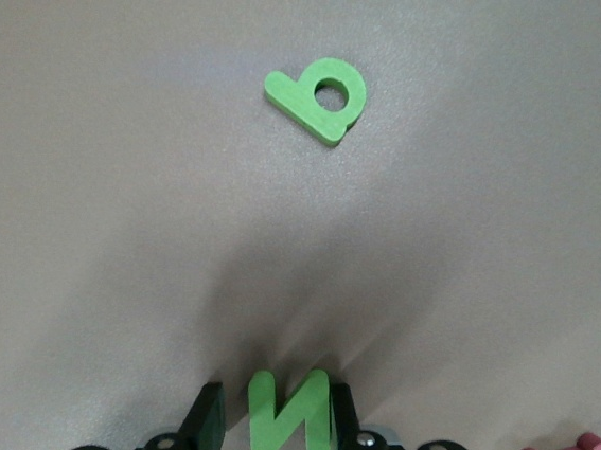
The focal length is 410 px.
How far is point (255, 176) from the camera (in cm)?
14.5
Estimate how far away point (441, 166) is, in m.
0.14
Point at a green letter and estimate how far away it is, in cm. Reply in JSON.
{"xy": [293, 95], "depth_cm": 13.5}
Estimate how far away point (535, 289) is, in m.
0.15
